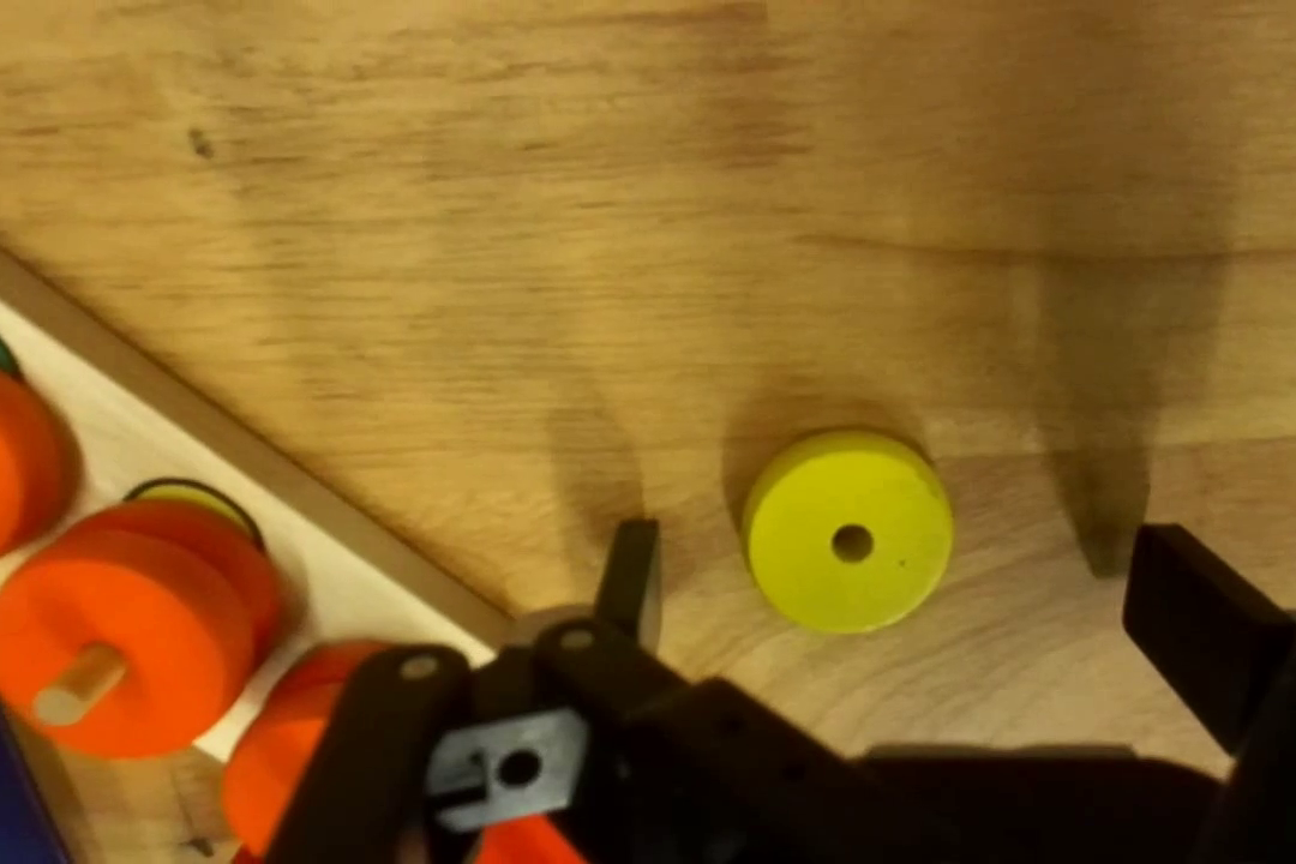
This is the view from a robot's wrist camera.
The round yellow block width?
about 3.6 centimetres
What's the range from the camera to the round yellow block?
about 15.3 centimetres
How far away does the wooden board sit from the point where this was shot?
about 14.4 centimetres
